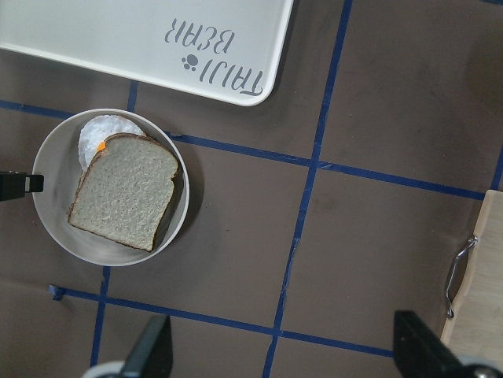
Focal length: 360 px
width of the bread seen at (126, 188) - 104 mm
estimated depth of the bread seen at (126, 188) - 457 mm
